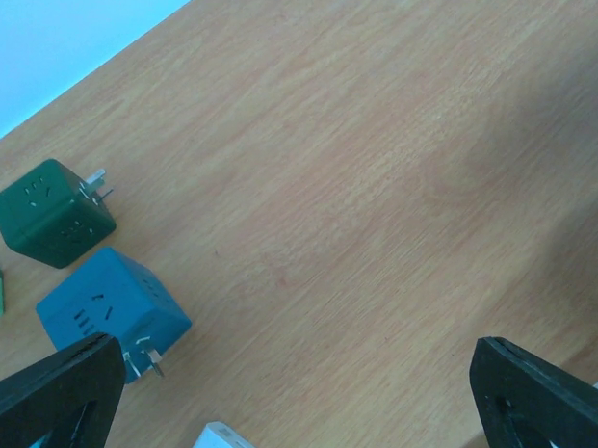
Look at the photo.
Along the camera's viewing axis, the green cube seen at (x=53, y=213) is 26.5 centimeters out.
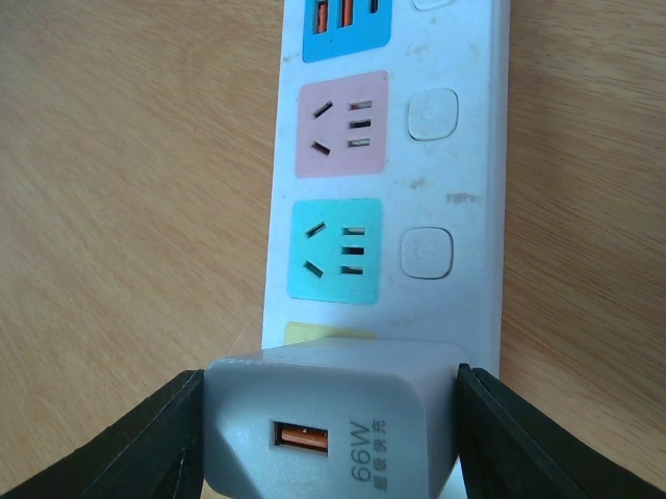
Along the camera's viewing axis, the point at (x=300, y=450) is 7.7 centimeters out.
